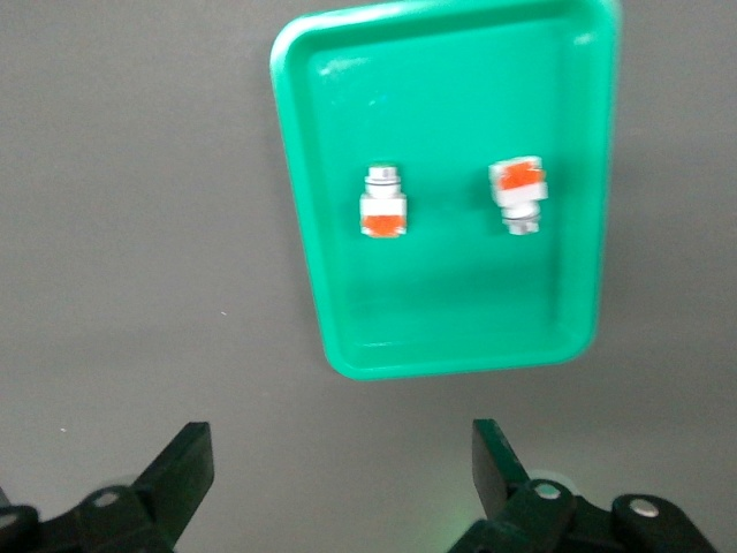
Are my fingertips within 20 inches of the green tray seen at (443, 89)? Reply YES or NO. YES
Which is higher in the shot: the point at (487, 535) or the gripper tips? the gripper tips
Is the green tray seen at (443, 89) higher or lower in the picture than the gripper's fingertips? higher
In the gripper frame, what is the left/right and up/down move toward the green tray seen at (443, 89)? right by 2.8 inches, up by 8.0 inches
